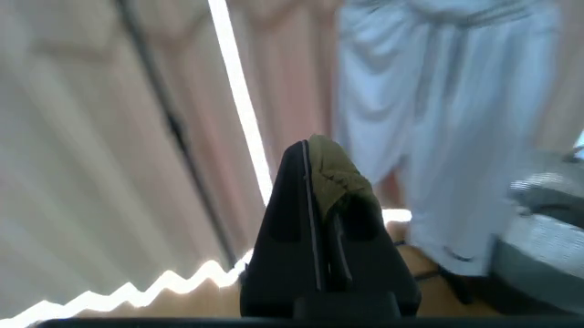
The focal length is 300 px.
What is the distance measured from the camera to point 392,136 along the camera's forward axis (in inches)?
28.41

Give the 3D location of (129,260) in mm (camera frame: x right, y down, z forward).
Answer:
(-584, 353, 1082)

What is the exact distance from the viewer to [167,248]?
109.2cm

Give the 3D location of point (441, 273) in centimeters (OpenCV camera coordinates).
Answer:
(56.6, 41.0, 110.1)

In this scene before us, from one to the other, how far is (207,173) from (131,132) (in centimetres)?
24.5

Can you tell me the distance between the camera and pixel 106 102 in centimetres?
70.7

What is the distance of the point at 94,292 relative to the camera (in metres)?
1.153

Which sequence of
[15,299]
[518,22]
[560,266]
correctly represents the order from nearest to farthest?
1. [518,22]
2. [560,266]
3. [15,299]

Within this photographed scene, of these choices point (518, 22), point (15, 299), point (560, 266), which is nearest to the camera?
point (518, 22)

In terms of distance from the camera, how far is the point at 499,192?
1.941 feet

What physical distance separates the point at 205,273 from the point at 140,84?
0.860 metres

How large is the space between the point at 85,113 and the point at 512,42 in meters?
0.868

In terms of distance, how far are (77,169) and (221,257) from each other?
0.612m

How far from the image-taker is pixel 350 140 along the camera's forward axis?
0.814m

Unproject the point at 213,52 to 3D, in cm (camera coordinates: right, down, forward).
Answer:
(-17.1, -25.2, 67.0)

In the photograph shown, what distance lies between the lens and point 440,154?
2.113 ft

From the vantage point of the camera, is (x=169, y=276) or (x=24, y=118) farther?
(x=169, y=276)

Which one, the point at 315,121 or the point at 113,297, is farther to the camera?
the point at 113,297

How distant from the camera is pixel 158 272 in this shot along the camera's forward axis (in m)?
1.173

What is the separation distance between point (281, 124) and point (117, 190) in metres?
0.518

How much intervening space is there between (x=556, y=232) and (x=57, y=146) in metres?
1.188

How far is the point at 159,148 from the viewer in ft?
2.677

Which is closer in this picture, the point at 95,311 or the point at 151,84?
the point at 151,84
